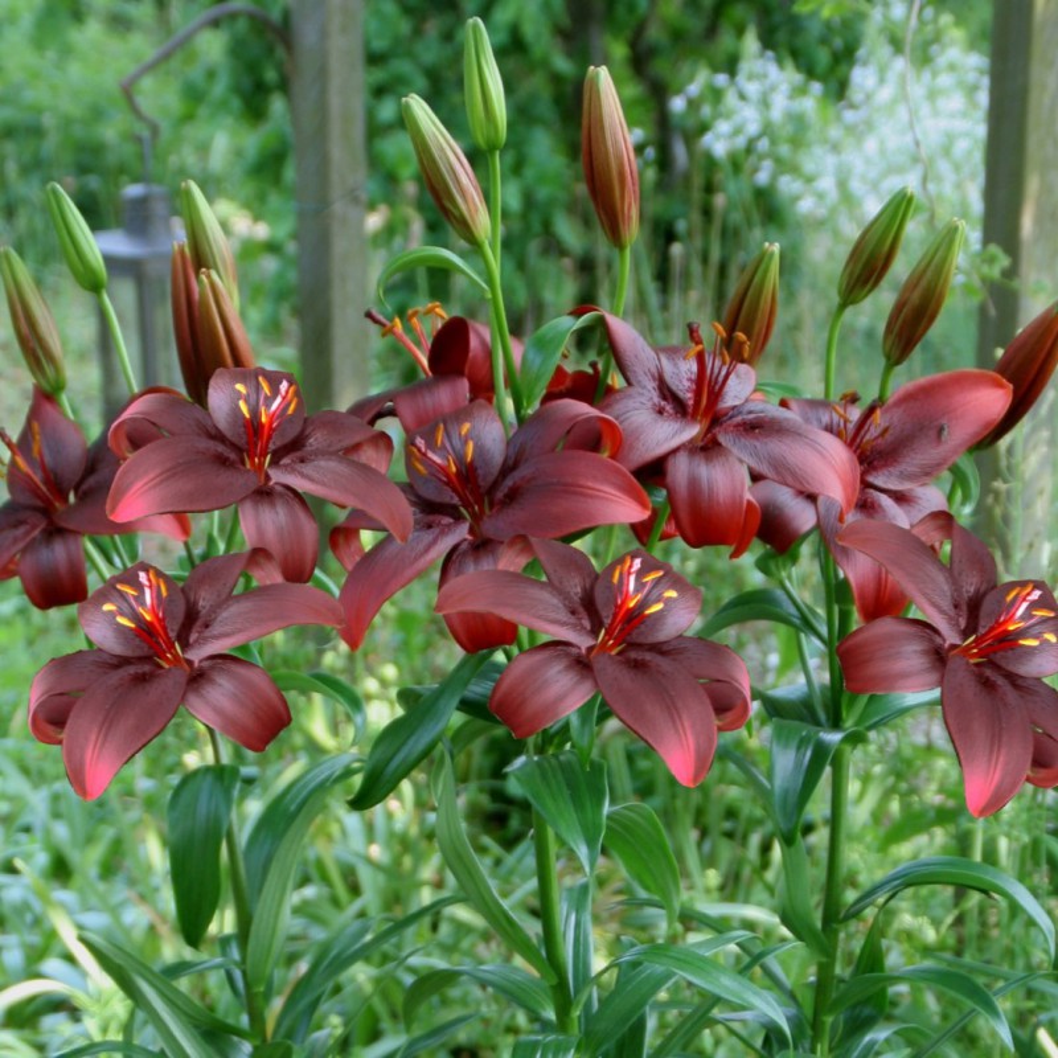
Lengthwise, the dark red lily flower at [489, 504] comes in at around 137 mm.
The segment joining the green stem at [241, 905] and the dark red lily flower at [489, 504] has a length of 262 mm.
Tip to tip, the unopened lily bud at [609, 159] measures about 83 mm.
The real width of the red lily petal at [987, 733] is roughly 32 mm.
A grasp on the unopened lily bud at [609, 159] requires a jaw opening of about 24 mm.
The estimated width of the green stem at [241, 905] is 8 mm.
